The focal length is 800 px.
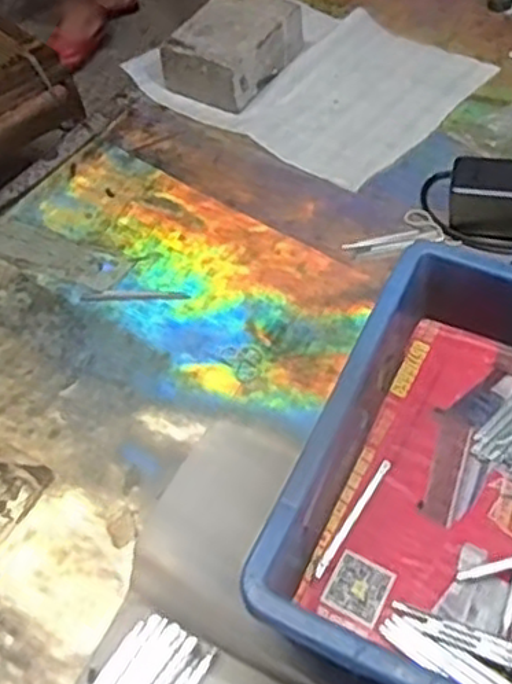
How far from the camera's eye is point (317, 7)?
37.57 inches

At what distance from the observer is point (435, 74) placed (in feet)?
2.748

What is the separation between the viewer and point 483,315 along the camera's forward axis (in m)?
0.619

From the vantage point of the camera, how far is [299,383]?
0.619 meters

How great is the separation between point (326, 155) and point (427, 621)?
440 mm

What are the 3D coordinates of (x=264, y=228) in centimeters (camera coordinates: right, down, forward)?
(0.8, -10.4, 71.9)

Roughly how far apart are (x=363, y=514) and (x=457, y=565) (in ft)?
0.213

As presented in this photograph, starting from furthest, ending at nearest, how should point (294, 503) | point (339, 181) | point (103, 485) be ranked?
point (339, 181) > point (103, 485) > point (294, 503)

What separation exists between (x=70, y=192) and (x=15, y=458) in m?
0.277

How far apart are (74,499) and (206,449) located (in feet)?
0.316

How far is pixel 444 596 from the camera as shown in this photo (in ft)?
1.696

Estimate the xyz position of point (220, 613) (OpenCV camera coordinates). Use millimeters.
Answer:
(-20, 156, 515)

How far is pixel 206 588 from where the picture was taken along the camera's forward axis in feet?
1.709

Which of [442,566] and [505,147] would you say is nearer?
[442,566]

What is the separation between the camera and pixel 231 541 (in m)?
0.528

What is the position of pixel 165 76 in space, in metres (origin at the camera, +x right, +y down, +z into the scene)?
(-0.099, -0.288, 0.836)

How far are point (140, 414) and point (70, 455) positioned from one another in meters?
0.055

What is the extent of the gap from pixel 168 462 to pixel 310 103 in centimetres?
42.8

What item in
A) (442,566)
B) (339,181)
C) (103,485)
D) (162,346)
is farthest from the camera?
(339,181)

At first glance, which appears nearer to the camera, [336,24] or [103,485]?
[103,485]

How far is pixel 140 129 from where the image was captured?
0.809 m

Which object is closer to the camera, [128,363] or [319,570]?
[319,570]

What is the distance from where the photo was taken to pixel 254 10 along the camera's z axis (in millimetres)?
829
